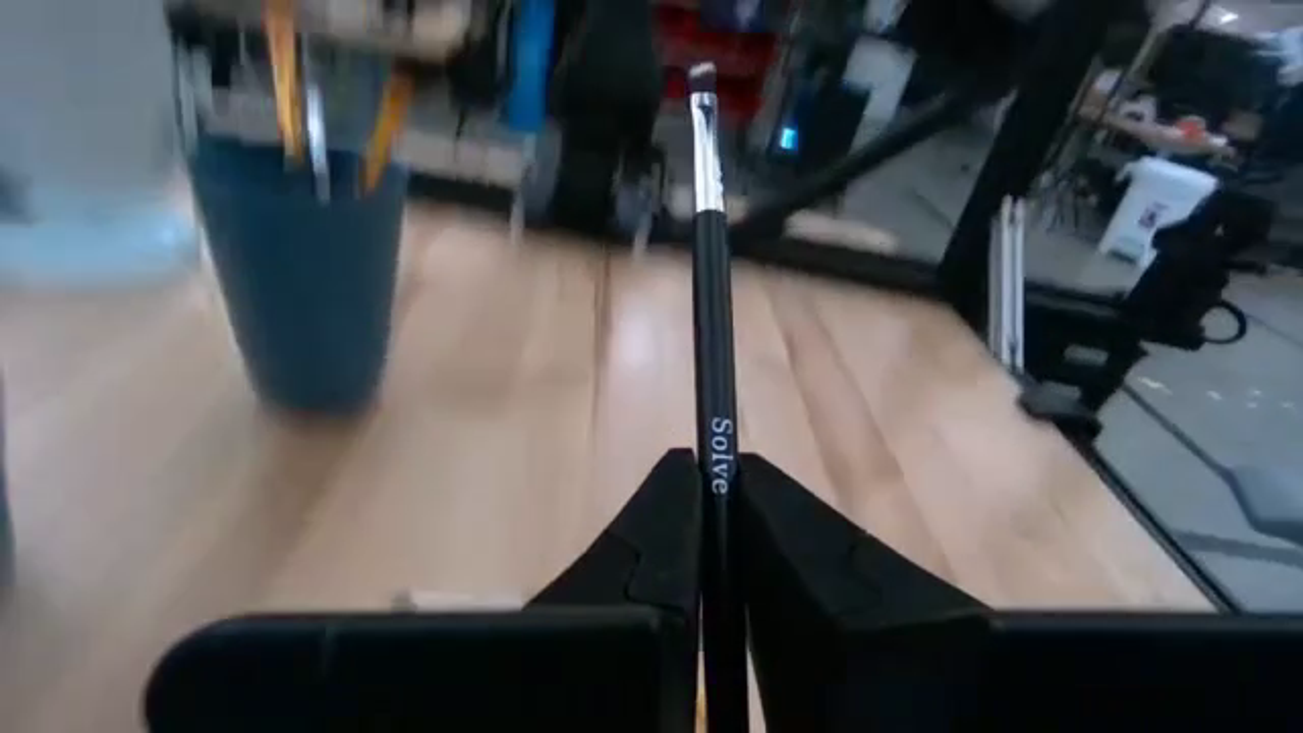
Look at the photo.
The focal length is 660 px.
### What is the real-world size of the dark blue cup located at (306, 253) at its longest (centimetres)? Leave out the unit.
11.1

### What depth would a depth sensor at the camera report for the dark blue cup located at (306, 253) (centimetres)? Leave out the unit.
26.5

